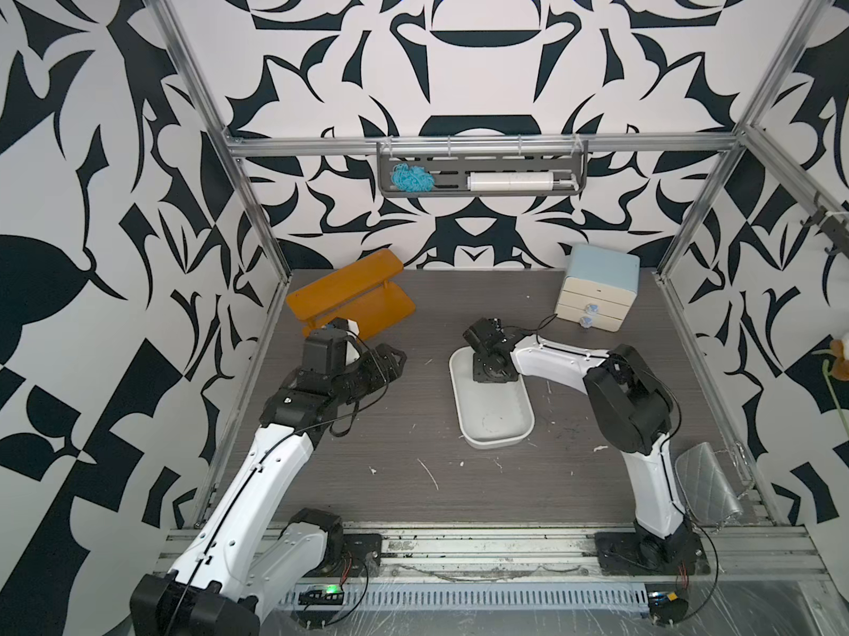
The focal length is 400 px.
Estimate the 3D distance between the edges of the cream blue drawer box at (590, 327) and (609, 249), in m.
0.210
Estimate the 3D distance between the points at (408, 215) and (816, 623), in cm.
117.3
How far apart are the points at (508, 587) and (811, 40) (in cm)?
116.9
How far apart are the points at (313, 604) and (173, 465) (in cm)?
37.4
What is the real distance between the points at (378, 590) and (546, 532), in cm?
33.1
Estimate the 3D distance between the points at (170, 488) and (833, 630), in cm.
120.8
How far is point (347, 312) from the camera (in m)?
1.104
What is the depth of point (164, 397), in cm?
77.0
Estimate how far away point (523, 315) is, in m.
1.124
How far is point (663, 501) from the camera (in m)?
0.610
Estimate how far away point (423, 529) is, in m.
0.787
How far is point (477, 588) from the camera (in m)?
0.719
